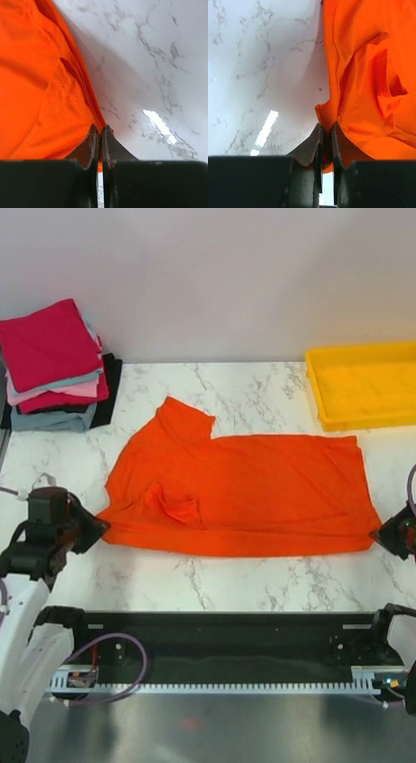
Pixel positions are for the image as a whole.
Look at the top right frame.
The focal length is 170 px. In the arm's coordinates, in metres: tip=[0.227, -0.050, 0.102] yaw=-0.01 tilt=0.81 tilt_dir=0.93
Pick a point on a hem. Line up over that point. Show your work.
Hem: pixel (328, 113)
Where the gripper would land: (291, 103)
Offset right in the image ≈ -0.008 m (measured parallel to the ground, though from here the point appears right of the landing spot)
Offset up in the image ≈ 0.017 m (measured parallel to the ground, though from here the point appears below the landing spot)
Image right, in the arm's axes = (cos(yaw), sin(yaw)) = (cos(-0.01), sin(-0.01)) = (1.000, -0.010)
Image up, in the arm's axes = (-sin(yaw), cos(yaw)) = (0.010, 1.000)
Move = offset right * image right + offset up * image up = -0.008 * (1.000, -0.010) + 0.017 * (0.010, 1.000) = (-0.008, 0.017) m
Goal = tip + move = (0.227, -0.050) + (-0.008, 0.017) = (0.219, -0.033) m
Length of the move = sqrt((-0.008)^2 + 0.017^2) = 0.019 m
Already lined up (within 0.02 m)? 0.019 < 0.02, so yes
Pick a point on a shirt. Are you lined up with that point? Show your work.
Shirt: pixel (396, 78)
Where the gripper would land: (291, 103)
Offset right in the image ≈ 0.185 m
Offset up in the image ≈ 0.026 m
Image right, in the arm's axes = (cos(yaw), sin(yaw)) = (cos(-0.01), sin(-0.01)) = (1.000, -0.010)
Image up, in the arm's axes = (-sin(yaw), cos(yaw)) = (0.010, 1.000)
Move = offset right * image right + offset up * image up = 0.185 * (1.000, -0.010) + 0.026 * (0.010, 1.000) = (0.185, 0.024) m
Goal = tip + move = (0.227, -0.050) + (0.185, 0.024) = (0.412, -0.026) m
Length of the move = sqrt(0.185^2 + 0.024^2) = 0.187 m
Lined up (within 0.02 m)? 0.187 >= 0.02, so no
